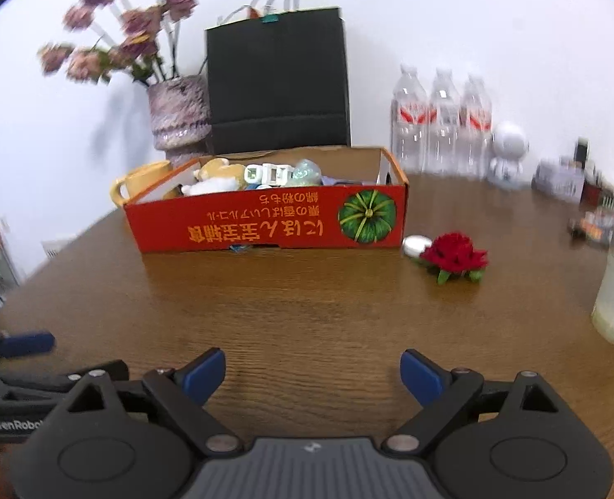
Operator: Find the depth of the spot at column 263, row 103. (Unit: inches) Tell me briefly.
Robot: That's 19.6 in.
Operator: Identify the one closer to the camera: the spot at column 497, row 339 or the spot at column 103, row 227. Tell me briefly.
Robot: The spot at column 497, row 339 is nearer the lens.
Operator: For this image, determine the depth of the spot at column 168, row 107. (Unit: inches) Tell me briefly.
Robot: 20.2 in from the camera.
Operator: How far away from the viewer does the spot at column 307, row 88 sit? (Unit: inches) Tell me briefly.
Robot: Somewhere near 18.5 in.
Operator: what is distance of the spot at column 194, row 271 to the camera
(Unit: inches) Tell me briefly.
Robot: Looks like 12.1 in.
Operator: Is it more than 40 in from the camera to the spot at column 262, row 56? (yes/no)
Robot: No.
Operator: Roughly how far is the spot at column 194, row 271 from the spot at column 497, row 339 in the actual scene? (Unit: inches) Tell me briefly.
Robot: Somewhere around 11.4 in.
